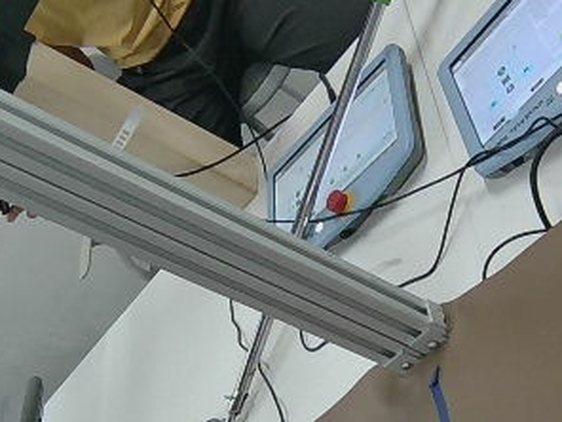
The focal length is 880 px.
Ranking point column 485, row 232 and point column 175, row 354 by depth, the farther comes out as point column 175, row 354.
Point column 536, row 97 has a depth from the camera of 88.4 centimetres.
The estimated depth of point column 509, row 156 from the camera is 88.6 centimetres.
The distance between the lens and point column 403, row 384 is 74.4 centimetres.
The scene depth at point column 219, row 73 is 171.0 centimetres.
Point column 268, row 181 sits 131.8 centimetres from the camera.
The Euclidean distance from point column 268, row 181 to point column 509, row 156 measures 49.9 centimetres.
